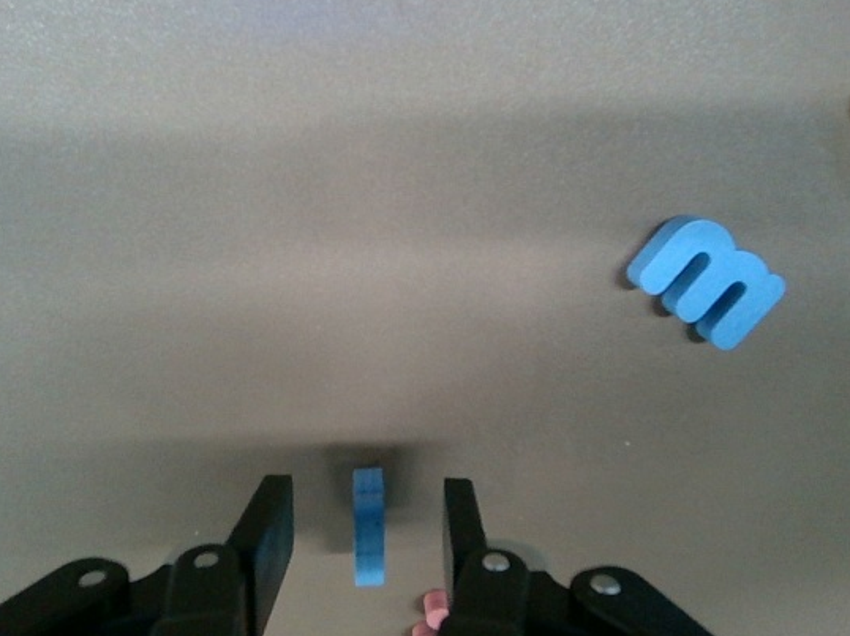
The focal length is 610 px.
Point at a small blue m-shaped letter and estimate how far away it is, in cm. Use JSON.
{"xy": [718, 288], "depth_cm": 15.8}
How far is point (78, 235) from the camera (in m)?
0.148
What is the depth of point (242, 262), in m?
0.153
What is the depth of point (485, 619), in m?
0.094
